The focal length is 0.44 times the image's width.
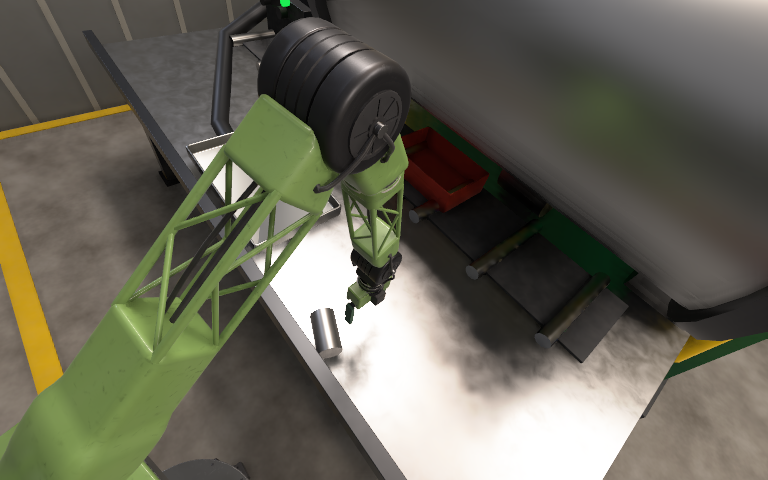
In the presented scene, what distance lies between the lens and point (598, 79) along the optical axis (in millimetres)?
654

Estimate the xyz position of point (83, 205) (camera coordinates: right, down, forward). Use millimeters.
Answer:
(-1836, -211, 2168)

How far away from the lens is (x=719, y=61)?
1.803 ft

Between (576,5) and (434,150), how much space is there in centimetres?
94.0

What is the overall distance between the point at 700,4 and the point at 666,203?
12.57 inches

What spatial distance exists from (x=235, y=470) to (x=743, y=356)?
2.955 metres

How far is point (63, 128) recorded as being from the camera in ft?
8.336

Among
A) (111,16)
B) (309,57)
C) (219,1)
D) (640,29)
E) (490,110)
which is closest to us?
(309,57)

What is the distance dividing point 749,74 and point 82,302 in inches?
98.79

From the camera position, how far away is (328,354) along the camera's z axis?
96.9 cm

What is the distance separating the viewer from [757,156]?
54.0cm

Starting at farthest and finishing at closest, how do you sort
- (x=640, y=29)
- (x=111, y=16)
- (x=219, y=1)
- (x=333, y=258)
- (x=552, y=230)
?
1. (x=219, y=1)
2. (x=111, y=16)
3. (x=552, y=230)
4. (x=333, y=258)
5. (x=640, y=29)

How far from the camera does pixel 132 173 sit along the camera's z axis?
93.81 inches

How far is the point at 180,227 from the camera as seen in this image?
369 mm

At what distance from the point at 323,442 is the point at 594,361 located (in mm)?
1174

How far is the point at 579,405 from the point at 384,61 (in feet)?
3.597

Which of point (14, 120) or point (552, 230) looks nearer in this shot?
point (552, 230)

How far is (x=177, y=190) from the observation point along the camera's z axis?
2352mm

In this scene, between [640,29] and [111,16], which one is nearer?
[640,29]

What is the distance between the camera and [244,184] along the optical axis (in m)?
1.303

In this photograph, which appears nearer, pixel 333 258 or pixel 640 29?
pixel 640 29

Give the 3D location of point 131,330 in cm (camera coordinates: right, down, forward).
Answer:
(-25.9, 9.3, 36.4)

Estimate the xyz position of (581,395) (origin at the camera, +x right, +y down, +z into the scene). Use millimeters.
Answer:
(577, 454, 1036)
